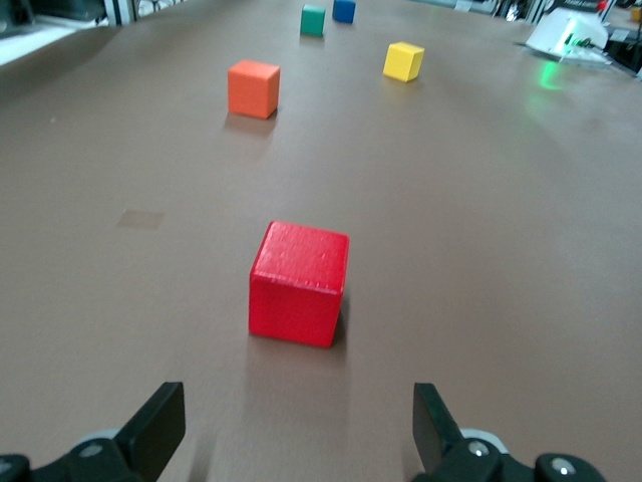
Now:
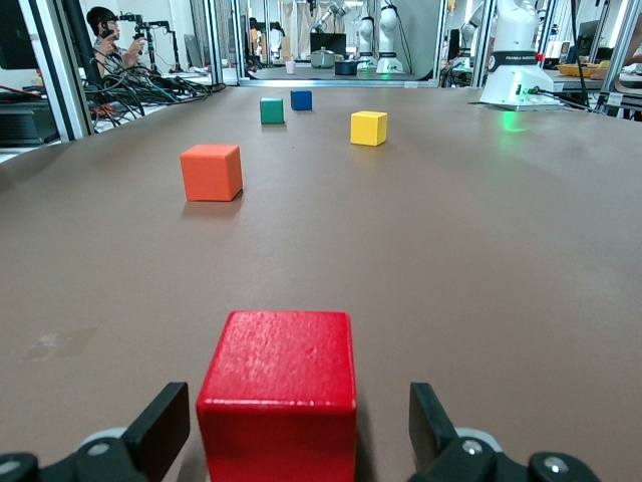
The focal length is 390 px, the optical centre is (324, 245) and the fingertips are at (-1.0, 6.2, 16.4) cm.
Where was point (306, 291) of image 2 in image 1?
[321, 214]
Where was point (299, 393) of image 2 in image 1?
[311, 278]
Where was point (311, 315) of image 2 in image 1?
[324, 233]
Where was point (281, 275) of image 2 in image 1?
[303, 196]
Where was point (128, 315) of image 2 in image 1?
[187, 207]
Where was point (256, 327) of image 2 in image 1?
[287, 234]
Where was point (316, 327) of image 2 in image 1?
[326, 242]
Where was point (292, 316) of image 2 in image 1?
[311, 231]
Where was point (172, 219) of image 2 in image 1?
[216, 128]
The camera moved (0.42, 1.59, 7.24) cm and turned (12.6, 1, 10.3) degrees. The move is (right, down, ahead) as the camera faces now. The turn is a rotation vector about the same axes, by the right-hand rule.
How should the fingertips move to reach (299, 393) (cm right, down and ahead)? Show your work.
In image 1: (311, 278)
Lens distortion: small
Without the rotation = (311, 278) rotated by (-12.6, -1, -10.3) degrees = (318, 370)
Parallax in y = 370 - 393 = -23 px
Pixels from centre = 370 - 245 = 125 px
Depth = (focal length * move down - pixels from centre * move ahead) / parallax = (390 * 1.59 - 125 * 7.24) / (-23) = (620.1 - 905) / (-23) = -284.9 / (-23) = 12.4 cm
Right of the camera = (x - centre x) * depth / focal length = (299 - 324) * 12.4 / 390 = -0.8 cm
Down from the camera = (y - centre y) * depth / focal length = (393 - 245) * 12.4 / 390 = 4.7 cm
From the fingertips = (right, down, depth) - fingertips = (-0.8, 4.7, 12.4) - (-1.0, 6.2, 16.4) = (0.2, -1.5, -4.0) cm
Between the fingers? no
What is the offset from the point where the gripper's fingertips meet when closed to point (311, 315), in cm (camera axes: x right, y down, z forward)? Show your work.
In image 1: (324, 233)
Lens distortion: small
Without the rotation = (324, 233) rotated by (-12.6, -1, -10.3) degrees = (323, 320)
Parallax in x = 323 - 311 = 12 px
Pixels from centre = 323 - 324 = -1 px
Depth = (focal length * move right - pixels from centre * move ahead) / parallax = (390 * 0.42 - (-1) * 7.24) / 12 = (163.8 - (-7.24)) / 12 = 171.04 / 12 = 14.3 cm
Right of the camera = (x - centre x) * depth / focal length = (311 - 324) * 14.3 / 390 = -0.5 cm
Down from the camera = (y - centre y) * depth / focal length = (315 - 245) * 14.3 / 390 = 2.6 cm
From the fingertips = (right, down, depth) - fingertips = (-0.5, 2.6, 14.3) - (-1.0, 6.2, 16.4) = (0.5, -3.6, -2.1) cm
Between the fingers? no
